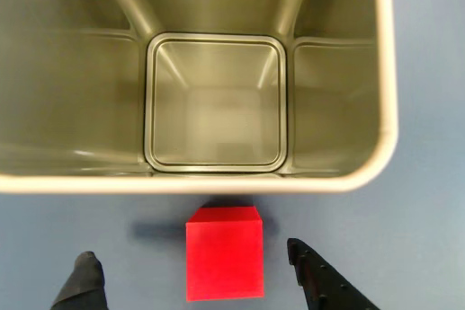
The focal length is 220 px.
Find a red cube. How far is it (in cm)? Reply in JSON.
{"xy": [223, 235], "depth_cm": 10.9}
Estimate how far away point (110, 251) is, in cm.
14.2
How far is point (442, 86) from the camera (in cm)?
15.5
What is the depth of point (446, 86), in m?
0.155
